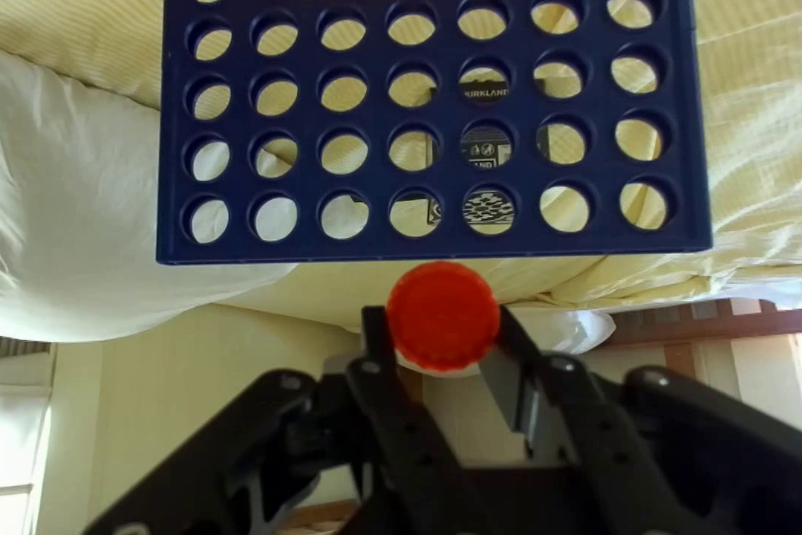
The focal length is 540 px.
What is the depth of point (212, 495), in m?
0.09
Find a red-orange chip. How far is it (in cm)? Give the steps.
Location: (441, 303)
Opposite edges: (389, 329), (497, 302)
Size in pixels = sqrt((497 - 389)**2 + (329 - 302)**2) = 111 px
Physical size ~ 3.1 cm
Distance from the camera = focal length * physical size / size in pixels = 540 * 3.1 / 111 = 15.1 cm
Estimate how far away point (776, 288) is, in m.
1.22
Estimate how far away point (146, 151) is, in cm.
56.0
